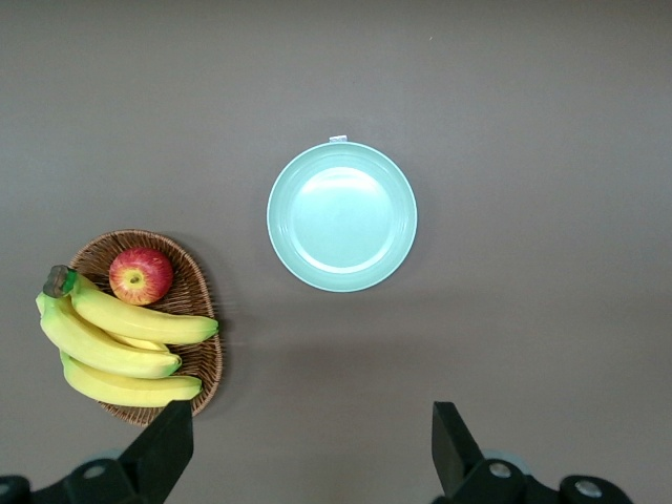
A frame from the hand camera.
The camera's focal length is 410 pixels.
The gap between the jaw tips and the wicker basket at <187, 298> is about 444 millimeters.
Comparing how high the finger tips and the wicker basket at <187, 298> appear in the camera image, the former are lower.
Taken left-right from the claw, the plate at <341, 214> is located 13 millimeters to the right.
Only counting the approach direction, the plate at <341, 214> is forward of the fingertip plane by 394 millimeters.
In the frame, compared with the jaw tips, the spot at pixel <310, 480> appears lower.
